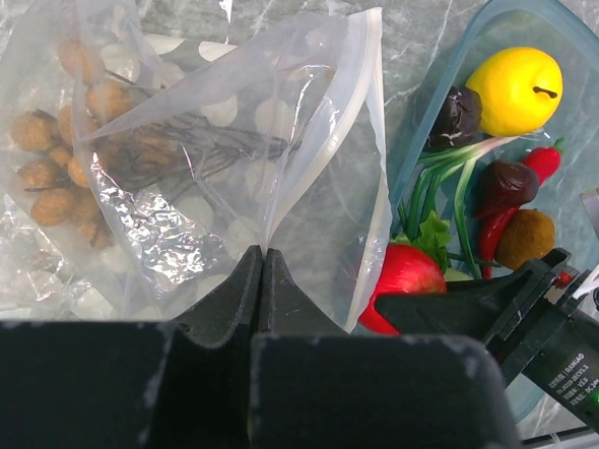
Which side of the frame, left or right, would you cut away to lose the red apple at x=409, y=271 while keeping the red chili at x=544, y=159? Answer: Left
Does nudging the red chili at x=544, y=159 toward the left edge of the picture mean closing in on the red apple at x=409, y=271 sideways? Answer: Yes
